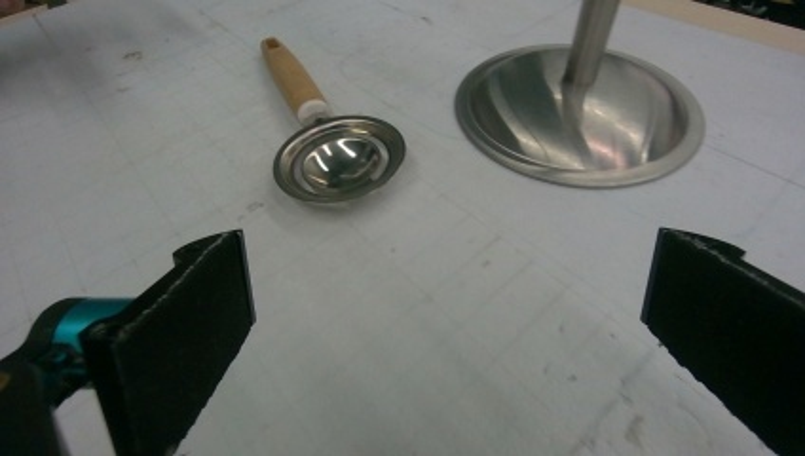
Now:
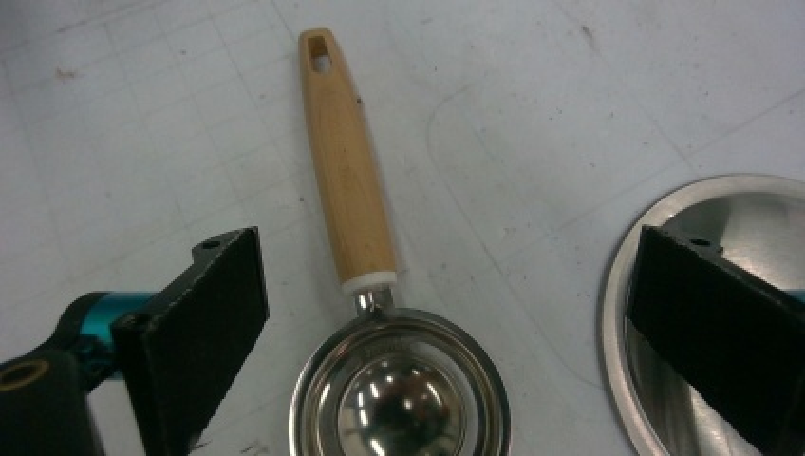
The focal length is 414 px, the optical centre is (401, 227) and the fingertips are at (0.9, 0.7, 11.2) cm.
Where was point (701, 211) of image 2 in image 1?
[512, 62]
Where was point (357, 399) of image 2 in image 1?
[315, 159]
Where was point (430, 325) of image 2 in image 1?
[351, 122]
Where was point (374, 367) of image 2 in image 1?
[322, 147]
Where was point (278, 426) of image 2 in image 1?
[266, 195]
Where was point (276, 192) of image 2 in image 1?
[255, 107]
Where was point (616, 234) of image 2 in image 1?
[459, 82]
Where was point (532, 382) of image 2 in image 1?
[423, 146]
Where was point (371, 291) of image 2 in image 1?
[314, 114]
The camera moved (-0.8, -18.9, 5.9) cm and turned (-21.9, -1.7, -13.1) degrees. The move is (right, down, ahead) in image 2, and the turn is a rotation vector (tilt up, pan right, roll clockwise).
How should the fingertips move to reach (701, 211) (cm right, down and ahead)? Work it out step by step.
Same point in image 1: (512, 62)
Lens distortion: small
Without the rotation = (512, 62) rotated by (21.9, 1.7, 13.1) degrees = (622, -125)
Disparity in y = -125 - 211 = -336 px
Pixels from centre = -125 - 227 = -352 px
Depth = (focal length * move down - pixels from centre * move ahead) / disparity = (414 * (-18.9) - (-352) * 5.9) / (-336) = (-7824.6 - (-2076.8)) / (-336) = -5747.8 / (-336) = 17.1 cm
Right of the camera = (x - centre x) * depth / focal length = (701 - 401) * 17.1 / 414 = 12.4 cm
Down from the camera = (y - centre y) * depth / focal length = (211 - 227) * 17.1 / 414 = -0.7 cm
Offset = (right, down, depth) - fingertips = (12.4, -0.7, 17.1) - (0.9, 0.7, 11.2) = (11.5, -1.4, 5.9) cm
If I closed now, would that point be between the fingertips? no
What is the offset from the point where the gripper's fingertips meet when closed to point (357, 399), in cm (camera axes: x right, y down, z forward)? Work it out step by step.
Same point in image 1: (315, 159)
Lens distortion: small
Without the rotation = (315, 159) rotated by (21.9, 1.7, 13.1) degrees = (355, -42)
Disparity in y = -42 - 399 = -441 px
Pixels from centre = -42 - 227 = -269 px
Depth = (focal length * move down - pixels from centre * move ahead) / disparity = (414 * (-18.9) - (-269) * 5.9) / (-441) = (-7824.6 - (-1587.1)) / (-441) = -6237.5 / (-441) = 14.1 cm
Right of the camera = (x - centre x) * depth / focal length = (357 - 401) * 14.1 / 414 = -1.5 cm
Down from the camera = (y - centre y) * depth / focal length = (399 - 227) * 14.1 / 414 = 5.9 cm
Offset = (right, down, depth) - fingertips = (-1.5, 5.9, 14.1) - (0.9, 0.7, 11.2) = (-2.4, 5.2, 2.9) cm
If I closed now, would that point be between the fingertips? no
